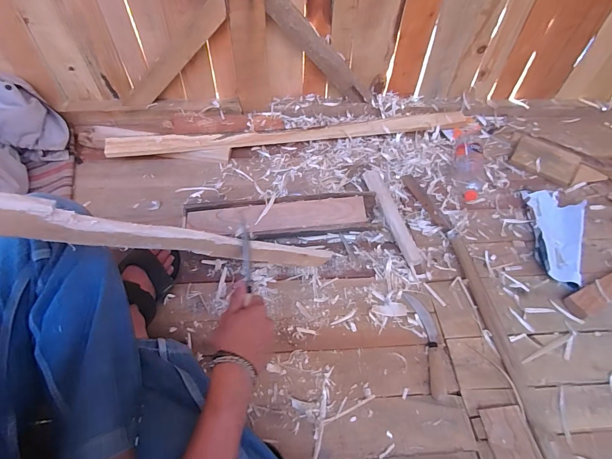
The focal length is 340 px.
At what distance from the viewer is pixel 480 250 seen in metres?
0.798

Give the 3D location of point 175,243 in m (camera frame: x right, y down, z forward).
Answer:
(-0.169, 0.019, 0.434)

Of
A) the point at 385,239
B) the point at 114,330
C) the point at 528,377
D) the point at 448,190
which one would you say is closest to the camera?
the point at 114,330

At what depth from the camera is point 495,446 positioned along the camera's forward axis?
575mm

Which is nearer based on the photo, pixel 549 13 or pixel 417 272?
pixel 417 272

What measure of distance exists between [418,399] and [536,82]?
3.225ft

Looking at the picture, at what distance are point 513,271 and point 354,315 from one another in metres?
0.381

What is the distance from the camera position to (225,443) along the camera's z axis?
0.350 m

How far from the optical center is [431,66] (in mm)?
983

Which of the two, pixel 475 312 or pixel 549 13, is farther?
pixel 549 13

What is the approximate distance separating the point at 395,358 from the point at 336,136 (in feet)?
1.866

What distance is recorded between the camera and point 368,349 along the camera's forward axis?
65.3 centimetres

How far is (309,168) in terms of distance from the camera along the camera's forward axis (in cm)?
88.6

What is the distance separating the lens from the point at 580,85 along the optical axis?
1079mm

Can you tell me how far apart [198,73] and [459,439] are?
980 mm

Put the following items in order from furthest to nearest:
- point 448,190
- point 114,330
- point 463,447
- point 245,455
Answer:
point 448,190
point 463,447
point 114,330
point 245,455

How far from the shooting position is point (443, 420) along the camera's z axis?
59.4 cm

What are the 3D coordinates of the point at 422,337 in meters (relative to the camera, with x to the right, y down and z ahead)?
(0.221, 0.207, 0.668)

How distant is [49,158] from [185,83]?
38.5 cm

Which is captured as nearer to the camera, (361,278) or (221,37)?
(361,278)

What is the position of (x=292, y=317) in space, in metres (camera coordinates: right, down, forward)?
(-0.027, 0.172, 0.668)

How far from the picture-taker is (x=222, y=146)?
84.8 centimetres

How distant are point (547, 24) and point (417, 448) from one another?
1.053 meters
